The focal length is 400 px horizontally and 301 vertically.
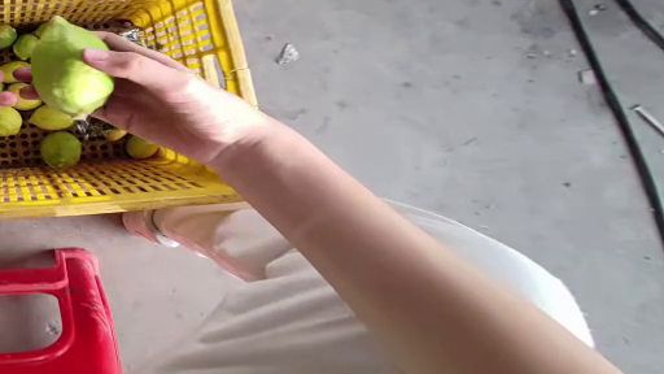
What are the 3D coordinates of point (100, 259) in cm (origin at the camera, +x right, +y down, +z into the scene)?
(-29.7, 18.9, 69.7)

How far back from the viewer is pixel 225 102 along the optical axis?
0.242 meters

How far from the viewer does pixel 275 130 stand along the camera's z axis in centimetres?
26.7

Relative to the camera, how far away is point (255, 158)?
0.269 m

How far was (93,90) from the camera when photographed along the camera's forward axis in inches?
8.61

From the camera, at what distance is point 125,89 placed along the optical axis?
0.260 metres

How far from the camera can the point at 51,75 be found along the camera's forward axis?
20.0 centimetres

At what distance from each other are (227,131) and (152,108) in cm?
4.8

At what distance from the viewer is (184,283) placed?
78.9 centimetres

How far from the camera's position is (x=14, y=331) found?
26.08 inches

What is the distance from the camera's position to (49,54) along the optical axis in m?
0.195

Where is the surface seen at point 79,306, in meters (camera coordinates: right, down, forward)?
(-0.261, 0.227, 0.550)

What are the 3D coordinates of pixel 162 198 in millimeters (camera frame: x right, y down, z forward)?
(-132, 34, 467)
